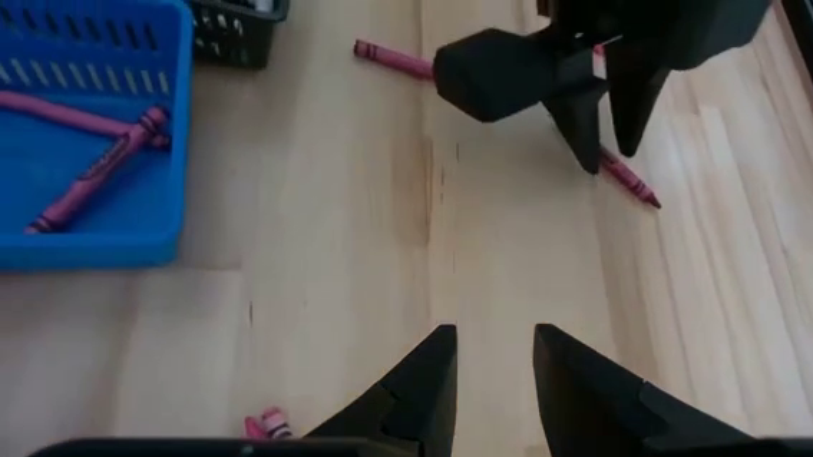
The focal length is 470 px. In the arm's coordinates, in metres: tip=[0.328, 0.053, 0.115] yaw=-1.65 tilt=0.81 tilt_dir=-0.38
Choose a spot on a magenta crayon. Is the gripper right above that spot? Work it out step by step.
Magenta crayon: at (52, 221)
Spot straight below the gripper: (399, 398)
Offset right in the image: about -0.156 m
Offset up in the image: about 0.066 m
Image right, in the arm's axes = (cos(yaw), sin(yaw)) = (cos(-1.65), sin(-1.65)) = (-0.079, -0.997)
Image up, in the arm's axes = (-sin(yaw), cos(yaw)) = (0.997, -0.079)
Move = offset right * image right + offset up * image up = -0.156 * (-0.079, -0.997) + 0.066 * (0.997, -0.079) = (0.078, 0.150) m
Target = tip + move = (0.328, 0.053) + (0.078, 0.150) = (0.406, 0.203) m
Distance to move = sqrt(0.078^2 + 0.150^2) = 0.169 m
Lined up (within 0.02 m)? 0.169 >= 0.02, so no
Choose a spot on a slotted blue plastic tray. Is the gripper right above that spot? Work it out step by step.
Slotted blue plastic tray: at (93, 52)
Spot straight below the gripper: (399, 398)
Offset right in the image: about -0.154 m
Offset up in the image: about 0.140 m
Image right, in the arm's axes = (cos(yaw), sin(yaw)) = (cos(-1.65), sin(-1.65)) = (-0.079, -0.997)
Image up, in the arm's axes = (-sin(yaw), cos(yaw)) = (0.997, -0.079)
Move = offset right * image right + offset up * image up = -0.154 * (-0.079, -0.997) + 0.140 * (0.997, -0.079) = (0.152, 0.142) m
Target = tip + move = (0.328, 0.053) + (0.152, 0.142) = (0.480, 0.195) m
Distance to move = sqrt(0.152^2 + 0.142^2) = 0.208 m
Lined up (within 0.02 m)? 0.208 >= 0.02, so no
